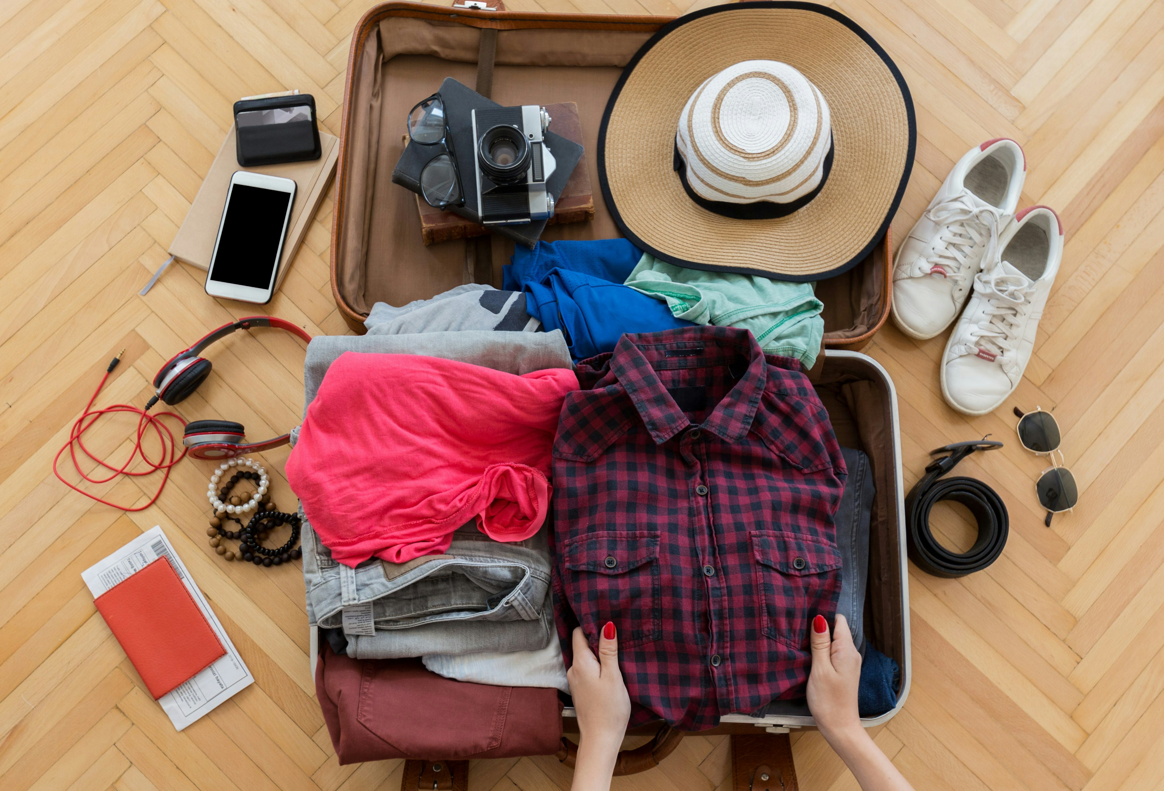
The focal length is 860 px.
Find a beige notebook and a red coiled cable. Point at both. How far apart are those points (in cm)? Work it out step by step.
Beige notebook: pixel (215, 202), depth ≈ 101.4 cm
Red coiled cable: pixel (138, 444), depth ≈ 99.1 cm
Difference across the image ≈ 29.5 cm
Depth difference = 101.4 - 99.1 = 2.3 cm
Total distance = √(difference across the image² + depth difference²) = √(29.5² + 2.3²) = 29.6 cm
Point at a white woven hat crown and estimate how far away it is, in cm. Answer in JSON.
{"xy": [754, 134], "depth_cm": 84.2}
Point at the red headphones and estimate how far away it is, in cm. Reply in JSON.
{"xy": [195, 376], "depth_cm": 96.1}
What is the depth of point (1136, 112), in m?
1.06
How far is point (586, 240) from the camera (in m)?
0.94
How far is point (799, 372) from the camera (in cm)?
84.2
